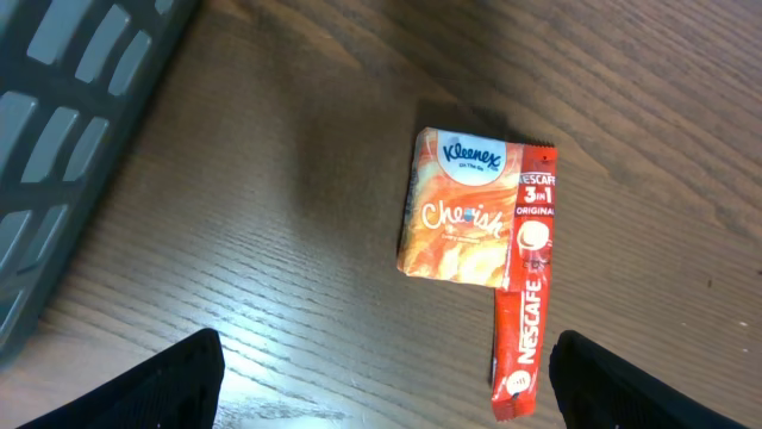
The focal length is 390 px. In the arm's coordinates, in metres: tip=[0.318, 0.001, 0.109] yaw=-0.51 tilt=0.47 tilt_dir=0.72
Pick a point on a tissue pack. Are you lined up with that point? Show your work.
Tissue pack: pixel (462, 221)
Spot straight below the gripper: (345, 272)
Error right in the picture ≈ 0.055 m
Error up in the picture ≈ 0.029 m
Picture right, in the arm's axes = (cos(yaw), sin(yaw)) = (cos(-0.51), sin(-0.51)) = (0.873, -0.488)
Picture up, in the arm's axes = (-sin(yaw), cos(yaw)) = (0.488, 0.873)
Move = error right · picture right + error up · picture up = 0.055 · (0.873, -0.488) + 0.029 · (0.488, 0.873) = (0.062, -0.002) m
Goal = tip + move = (0.318, 0.001) + (0.062, -0.002) = (0.380, -0.001) m
Length of the move = √(0.062² + (-0.002)²) = 0.062 m
Lined up (within 0.02 m)? 0.062 ≥ 0.02, so no
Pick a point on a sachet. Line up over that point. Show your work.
Sachet: pixel (528, 286)
Spot straight below the gripper: (345, 272)
Error right in the picture ≈ 0.102 m
Error up in the picture ≈ -0.008 m
Picture right, in the arm's axes = (cos(yaw), sin(yaw)) = (cos(-0.51), sin(-0.51)) = (0.873, -0.488)
Picture up, in the arm's axes = (-sin(yaw), cos(yaw)) = (0.488, 0.873)
Move = error right · picture right + error up · picture up = 0.102 · (0.873, -0.488) + (-0.008) · (0.488, 0.873) = (0.085, -0.057) m
Goal = tip + move = (0.318, 0.001) + (0.085, -0.057) = (0.403, -0.056) m
Length of the move = √(0.085² + (-0.057)²) = 0.102 m
Lined up to begin with (within 0.02 m)? 0.102 ≥ 0.02, so no
